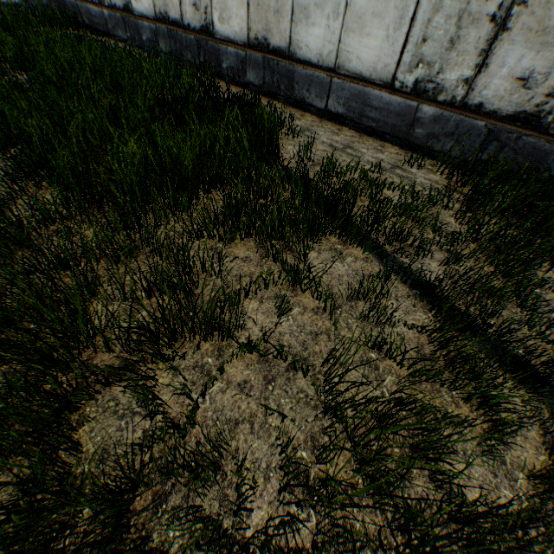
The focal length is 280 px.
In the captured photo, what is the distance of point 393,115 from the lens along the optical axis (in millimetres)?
5188

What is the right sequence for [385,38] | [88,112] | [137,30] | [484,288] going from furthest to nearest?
[137,30]
[385,38]
[88,112]
[484,288]

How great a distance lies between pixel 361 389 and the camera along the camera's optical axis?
2240mm

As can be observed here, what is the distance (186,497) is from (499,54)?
6.25 metres

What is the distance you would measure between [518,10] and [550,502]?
17.9ft

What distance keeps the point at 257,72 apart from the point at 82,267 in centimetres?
637

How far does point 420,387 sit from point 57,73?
8530 mm

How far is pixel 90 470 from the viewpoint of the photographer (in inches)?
58.0

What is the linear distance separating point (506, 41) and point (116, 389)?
6.25 meters

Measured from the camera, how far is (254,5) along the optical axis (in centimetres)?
583

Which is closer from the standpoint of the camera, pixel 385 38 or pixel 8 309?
pixel 8 309

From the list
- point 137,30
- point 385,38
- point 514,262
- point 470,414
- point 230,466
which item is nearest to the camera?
point 230,466

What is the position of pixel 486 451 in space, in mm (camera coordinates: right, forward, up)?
(1523, 2010, -1266)

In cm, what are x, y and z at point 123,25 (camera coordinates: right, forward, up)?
(-494, 891, 809)

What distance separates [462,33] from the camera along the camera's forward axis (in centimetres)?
405

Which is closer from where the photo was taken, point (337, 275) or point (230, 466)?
point (230, 466)

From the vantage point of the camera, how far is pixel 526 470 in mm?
1949

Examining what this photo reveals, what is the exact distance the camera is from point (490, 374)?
2.21 meters

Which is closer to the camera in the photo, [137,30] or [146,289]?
[146,289]

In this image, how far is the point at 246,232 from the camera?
10.5 ft

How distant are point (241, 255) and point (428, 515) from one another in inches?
103

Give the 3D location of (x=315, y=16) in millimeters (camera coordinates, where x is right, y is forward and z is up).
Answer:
(722, 5191, 4891)

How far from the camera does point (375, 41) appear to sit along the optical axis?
4793 millimetres
